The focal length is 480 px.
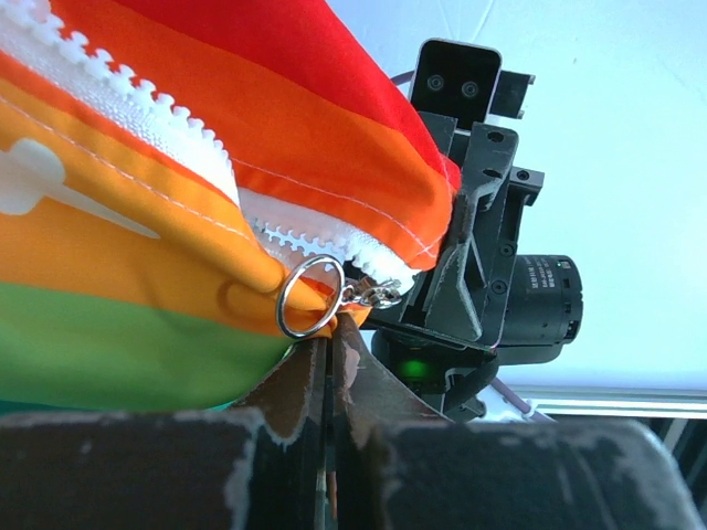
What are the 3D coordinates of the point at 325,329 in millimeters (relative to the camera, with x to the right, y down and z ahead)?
(-8, 17, 128)

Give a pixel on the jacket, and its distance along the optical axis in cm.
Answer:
(82, 331), 11.6 cm

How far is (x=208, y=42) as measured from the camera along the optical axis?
114 millimetres

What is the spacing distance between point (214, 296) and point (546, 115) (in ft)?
1.778

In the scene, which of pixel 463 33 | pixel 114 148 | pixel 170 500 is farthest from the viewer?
pixel 463 33

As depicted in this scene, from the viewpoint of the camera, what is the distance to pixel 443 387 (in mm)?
302

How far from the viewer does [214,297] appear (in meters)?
0.120

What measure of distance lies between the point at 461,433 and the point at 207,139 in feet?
0.332

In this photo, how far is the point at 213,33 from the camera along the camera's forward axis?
113mm

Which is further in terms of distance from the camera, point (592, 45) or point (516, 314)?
point (592, 45)

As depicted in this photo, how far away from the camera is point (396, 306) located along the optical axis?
0.186m

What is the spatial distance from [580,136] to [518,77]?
366 mm

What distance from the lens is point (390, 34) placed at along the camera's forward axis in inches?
20.47

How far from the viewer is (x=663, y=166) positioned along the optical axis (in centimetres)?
58.8

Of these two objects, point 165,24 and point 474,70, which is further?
point 474,70

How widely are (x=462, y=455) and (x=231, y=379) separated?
10.8 centimetres

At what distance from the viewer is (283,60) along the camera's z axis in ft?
0.386

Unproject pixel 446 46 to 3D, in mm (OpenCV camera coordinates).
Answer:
(48, -113, 248)
